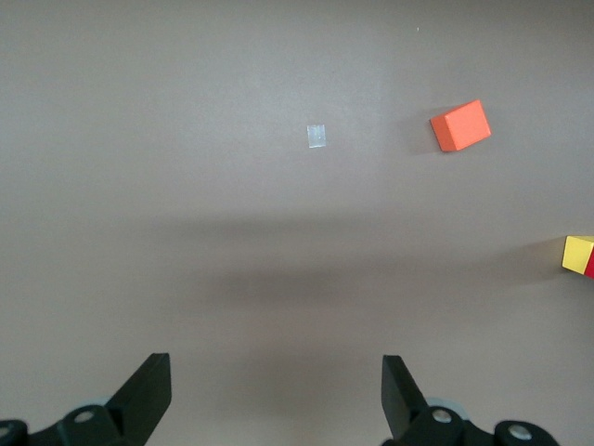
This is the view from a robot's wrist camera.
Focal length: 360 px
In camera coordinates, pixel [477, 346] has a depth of twenty-three inches.
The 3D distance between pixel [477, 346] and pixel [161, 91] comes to twenty-four inches.
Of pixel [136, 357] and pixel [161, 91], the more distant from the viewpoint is pixel [136, 357].
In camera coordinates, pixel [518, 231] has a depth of twenty-two inches.
